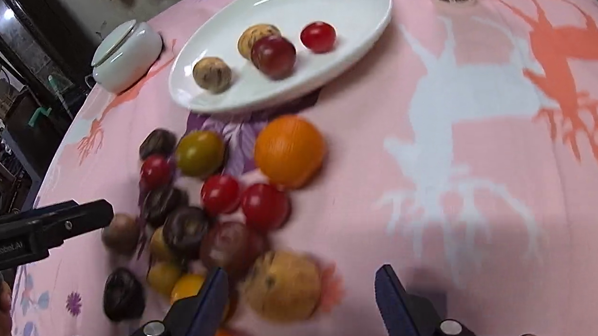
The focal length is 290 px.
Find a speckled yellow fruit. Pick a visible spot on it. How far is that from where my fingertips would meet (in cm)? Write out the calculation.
Where the fingertips would meet: at (306, 277), depth ~ 12.9 cm
Speckled yellow fruit: at (283, 286), depth ~ 14.2 cm
Forward = object depth - fingertip depth = 14.2 - 12.9 = 1.3 cm
Right of the fingertips ~ -1.1 cm
Down from the fingertips ~ 0.8 cm
Distance = sqrt(forward**2 + right**2 + down**2) = sqrt(1.3**2 + (-1.1)**2 + 0.8**2) = 1.9 cm
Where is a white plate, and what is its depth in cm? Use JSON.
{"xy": [355, 30], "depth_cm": 25.2}
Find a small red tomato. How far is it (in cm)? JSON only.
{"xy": [317, 35], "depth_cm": 23.1}
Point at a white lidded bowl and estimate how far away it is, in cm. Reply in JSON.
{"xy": [127, 56], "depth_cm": 36.5}
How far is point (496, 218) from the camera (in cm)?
14.1
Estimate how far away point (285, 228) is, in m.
0.193
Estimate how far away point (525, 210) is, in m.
0.134
